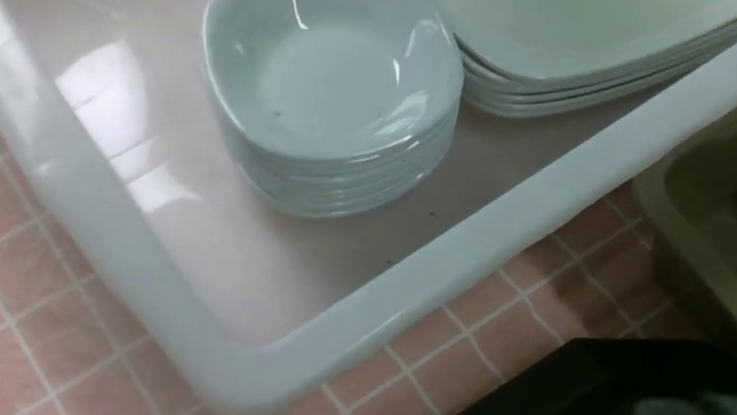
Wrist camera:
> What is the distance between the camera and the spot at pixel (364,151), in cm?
Roughly 44.1 centimetres.
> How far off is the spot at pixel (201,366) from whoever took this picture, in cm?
33.7 centimetres from the camera.
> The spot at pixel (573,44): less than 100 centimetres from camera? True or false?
True
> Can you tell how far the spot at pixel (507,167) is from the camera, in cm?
Estimated at 53.8 centimetres.
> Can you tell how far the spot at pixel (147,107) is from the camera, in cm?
Its depth is about 54.7 centimetres.
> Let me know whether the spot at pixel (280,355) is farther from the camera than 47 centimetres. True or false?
False
